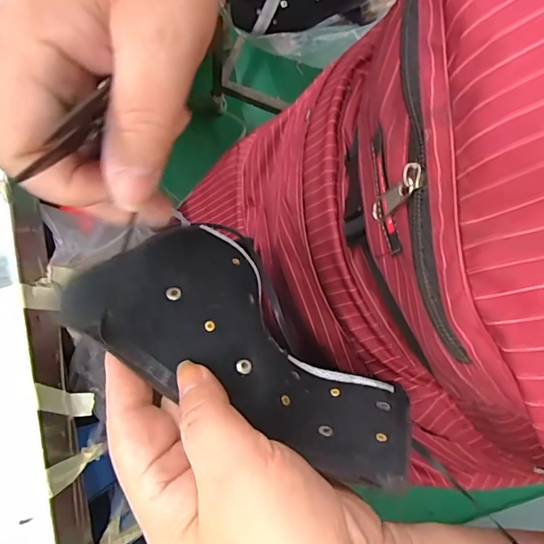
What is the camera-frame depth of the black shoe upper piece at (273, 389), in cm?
21.2
